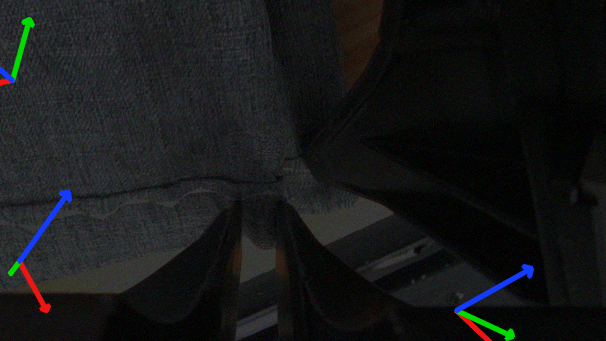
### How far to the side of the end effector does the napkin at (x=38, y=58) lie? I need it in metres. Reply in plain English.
Roughly 0.063 m left.

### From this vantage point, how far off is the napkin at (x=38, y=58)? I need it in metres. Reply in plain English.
Approximately 0.128 m.

